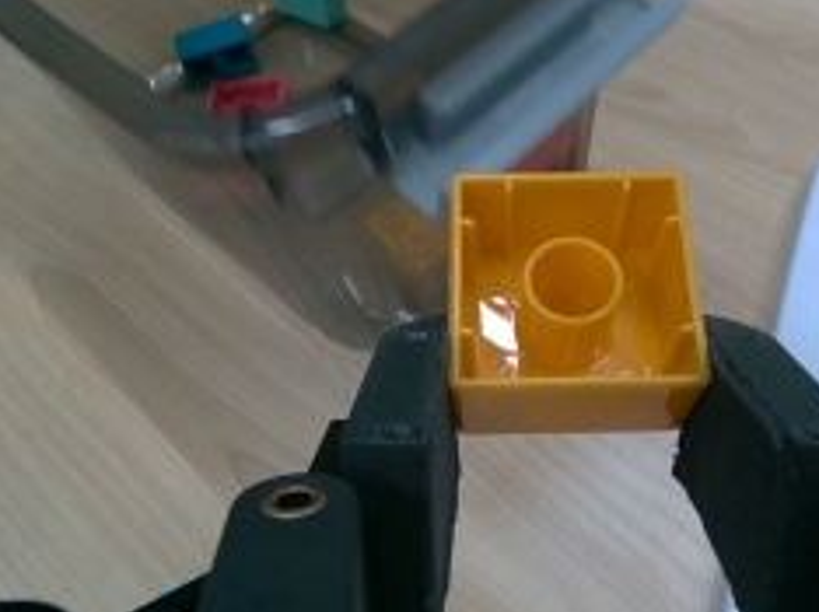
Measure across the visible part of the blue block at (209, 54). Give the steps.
Actual span ≈ 3.1 cm
Opposite edges: (182, 62), (250, 43)
Apparent span = √((250 - 182)² + (62 - 43)²) = 71 px
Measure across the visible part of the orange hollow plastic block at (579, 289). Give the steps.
Actual span ≈ 3.6 cm
Opposite edges: (579, 176), (579, 428)
Apparent span = 428 - 176 = 252 px
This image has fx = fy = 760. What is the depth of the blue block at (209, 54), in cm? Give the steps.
Depth = focal length · actual span / apparent span = 760 · 3.1 / 71 = 33.2 cm
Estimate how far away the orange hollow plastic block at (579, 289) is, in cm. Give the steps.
Depth = focal length · actual span / apparent span = 760 · 3.6 / 252 = 10.9 cm
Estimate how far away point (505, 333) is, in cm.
11.4
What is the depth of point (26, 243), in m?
0.313
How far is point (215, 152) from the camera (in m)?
0.150
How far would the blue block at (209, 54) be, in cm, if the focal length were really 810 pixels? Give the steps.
Depth = focal length · actual span / apparent span = 810 · 3.1 / 71 = 35.4 cm
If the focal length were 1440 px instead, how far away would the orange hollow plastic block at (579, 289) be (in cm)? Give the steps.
Depth = focal length · actual span / apparent span = 1440 · 3.6 / 252 = 20.6 cm
